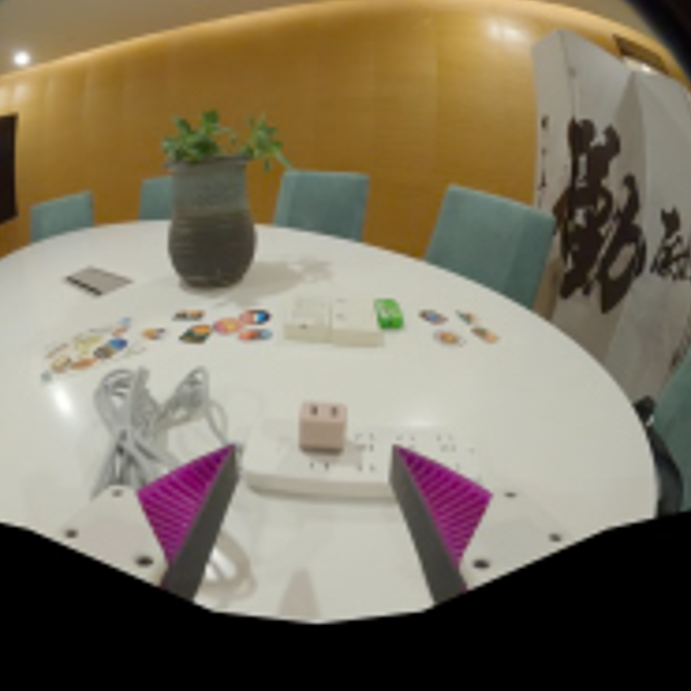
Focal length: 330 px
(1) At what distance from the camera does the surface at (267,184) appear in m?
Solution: 2.61 metres
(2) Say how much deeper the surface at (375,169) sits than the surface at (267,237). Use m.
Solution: 1.27 metres
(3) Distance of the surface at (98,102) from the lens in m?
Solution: 1.72 metres
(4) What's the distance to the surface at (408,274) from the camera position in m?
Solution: 0.82 metres
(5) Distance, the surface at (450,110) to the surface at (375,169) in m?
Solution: 0.80 metres
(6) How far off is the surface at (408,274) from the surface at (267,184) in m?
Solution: 2.34 metres
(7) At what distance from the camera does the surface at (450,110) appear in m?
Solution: 1.85 metres
